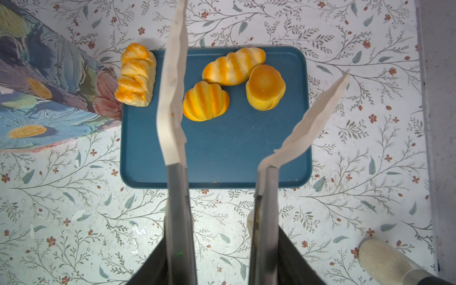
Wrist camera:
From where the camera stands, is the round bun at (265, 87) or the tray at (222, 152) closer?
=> the round bun
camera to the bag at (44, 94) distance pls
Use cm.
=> ~19.6 cm
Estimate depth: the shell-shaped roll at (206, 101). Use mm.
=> ~284 mm
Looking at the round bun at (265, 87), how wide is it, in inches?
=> ~2.6 in
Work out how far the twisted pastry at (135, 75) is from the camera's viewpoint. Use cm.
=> ~30.3 cm
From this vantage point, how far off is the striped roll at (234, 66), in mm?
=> ~300 mm
